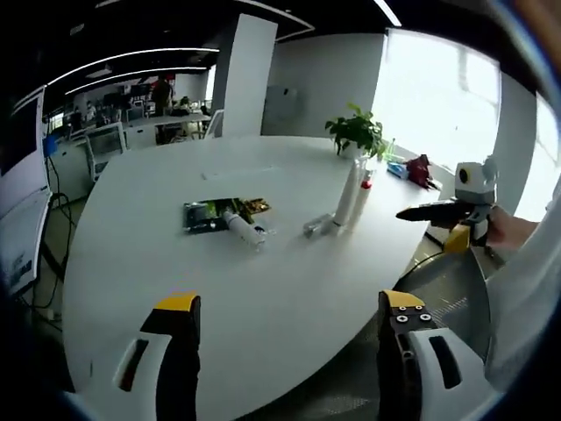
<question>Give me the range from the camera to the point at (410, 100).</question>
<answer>166.5 cm</answer>
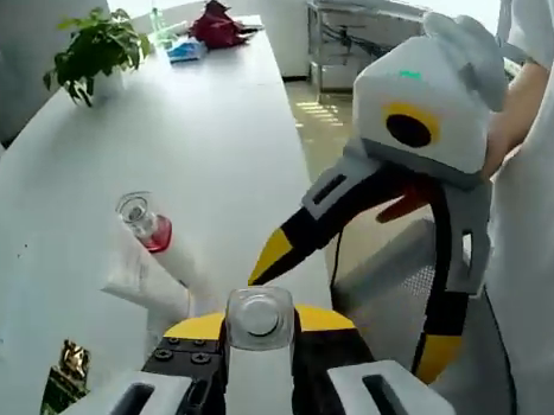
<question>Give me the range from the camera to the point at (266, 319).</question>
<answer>9.6 cm</answer>
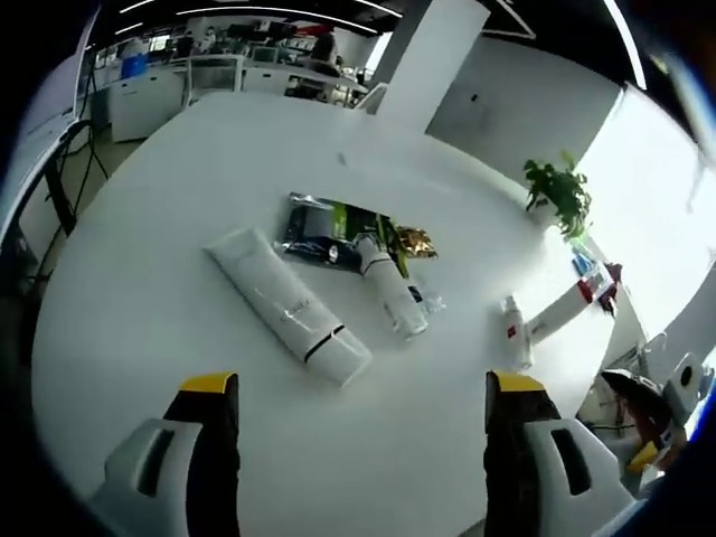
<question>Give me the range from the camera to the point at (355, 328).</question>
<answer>21.8 cm</answer>
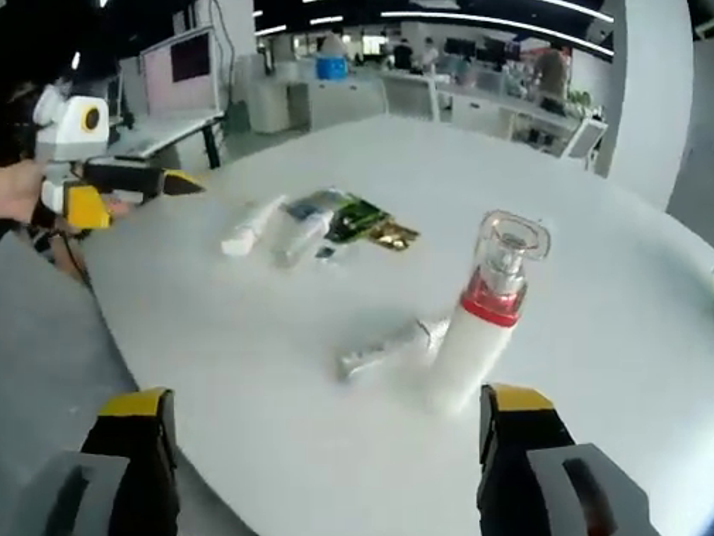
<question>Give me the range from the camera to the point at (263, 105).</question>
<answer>311.3 cm</answer>
